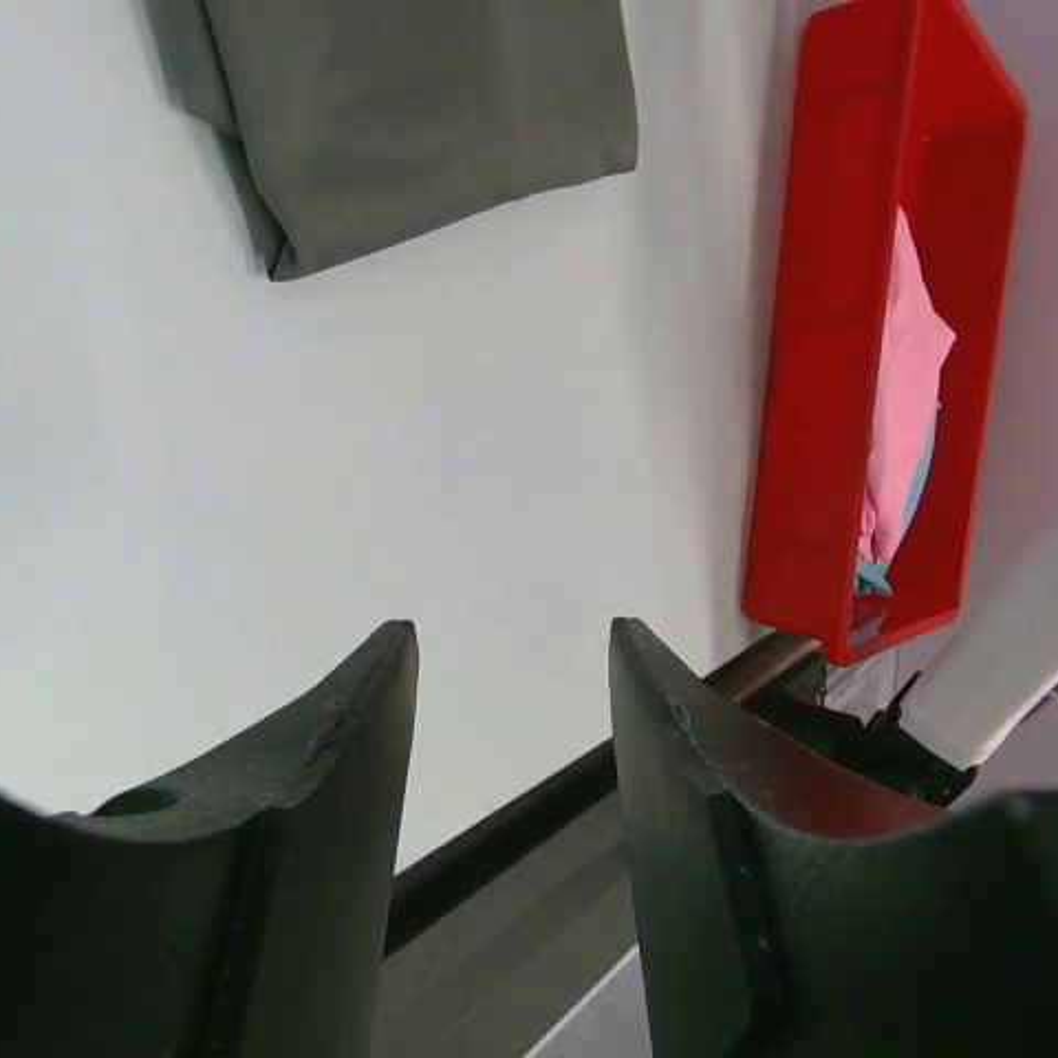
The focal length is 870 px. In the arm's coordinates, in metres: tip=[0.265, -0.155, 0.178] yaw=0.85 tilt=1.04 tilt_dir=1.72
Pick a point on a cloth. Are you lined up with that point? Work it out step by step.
Cloth: at (386, 120)
Spot straight below the gripper: (99, 524)
Offset right in the image ≈ 0.101 m
Offset up in the image ≈ 0.133 m
Image right, in the arm's axes = (cos(yaw), sin(yaw)) = (cos(0.85), sin(0.85)) = (0.660, 0.751)
Image up, in the arm's axes = (-sin(yaw), cos(yaw)) = (-0.751, 0.660)
Move = offset right × image right + offset up × image up = 0.101 × (0.660, 0.751) + 0.133 × (-0.751, 0.660) = (-0.033, 0.164) m
Goal = tip + move = (0.265, -0.155) + (-0.033, 0.164) = (0.232, 0.009) m
Length of the move = √((-0.033)² + 0.164²) = 0.167 m
Lined up (within 0.02 m)? 0.167 ≥ 0.02, so no
